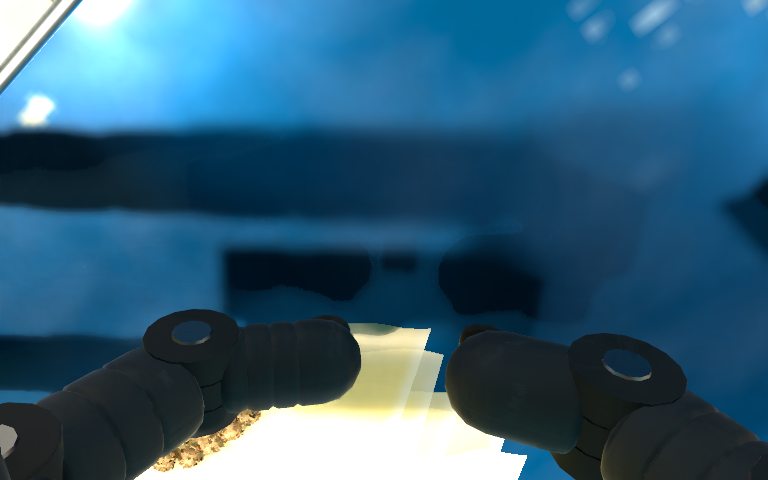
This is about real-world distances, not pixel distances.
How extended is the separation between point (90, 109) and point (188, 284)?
0.128ft

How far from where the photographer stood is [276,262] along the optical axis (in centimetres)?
13.0

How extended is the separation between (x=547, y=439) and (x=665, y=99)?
2.46 inches

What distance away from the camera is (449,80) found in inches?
4.42

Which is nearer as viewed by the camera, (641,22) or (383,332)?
(641,22)

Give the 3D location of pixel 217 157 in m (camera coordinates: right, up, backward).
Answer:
(-0.031, 0.016, -0.120)

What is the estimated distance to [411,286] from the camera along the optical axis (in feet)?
0.431

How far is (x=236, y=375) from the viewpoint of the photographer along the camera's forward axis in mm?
107

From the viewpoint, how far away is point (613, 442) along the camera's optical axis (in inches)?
3.91

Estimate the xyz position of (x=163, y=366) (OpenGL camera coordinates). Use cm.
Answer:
(-3.5, -2.0, -10.1)

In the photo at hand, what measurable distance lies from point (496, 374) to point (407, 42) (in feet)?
0.192

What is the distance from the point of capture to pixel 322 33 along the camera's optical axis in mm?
110

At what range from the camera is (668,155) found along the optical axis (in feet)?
0.383

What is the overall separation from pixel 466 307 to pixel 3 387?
4.26 inches

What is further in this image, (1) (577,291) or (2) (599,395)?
(1) (577,291)

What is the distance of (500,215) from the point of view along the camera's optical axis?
4.86 inches

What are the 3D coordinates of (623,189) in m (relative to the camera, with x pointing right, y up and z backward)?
(0.045, 0.010, -0.120)

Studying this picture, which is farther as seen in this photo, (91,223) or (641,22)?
(91,223)

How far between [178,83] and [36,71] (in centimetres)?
2.6

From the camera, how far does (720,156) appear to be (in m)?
0.117

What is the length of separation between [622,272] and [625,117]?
0.032 m
